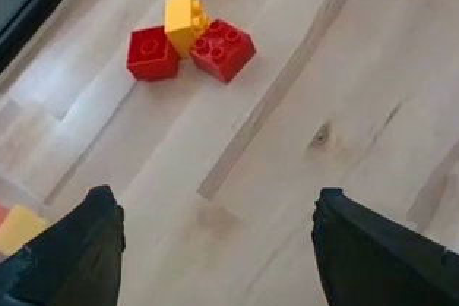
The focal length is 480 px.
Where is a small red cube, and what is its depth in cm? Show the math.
Position in the image: (151, 53)
Opposite edges: (153, 28), (153, 79)
Apparent size = 79 - 28 = 51 px
Physical size: about 3.8 cm
Distance from the camera = focal length * physical size / apparent size = 480 * 3.8 / 51 = 35.8 cm
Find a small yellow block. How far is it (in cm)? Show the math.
Position in the image: (187, 19)
Opposite edges: (166, 33), (204, 14)
Apparent size = sqrt((204 - 166)^2 + (33 - 14)^2) = 42 px
Physical size: about 3.1 cm
Distance from the camera = focal length * physical size / apparent size = 480 * 3.1 / 42 = 35.4 cm
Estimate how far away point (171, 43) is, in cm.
33.3
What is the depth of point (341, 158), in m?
0.271
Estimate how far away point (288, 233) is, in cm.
26.3
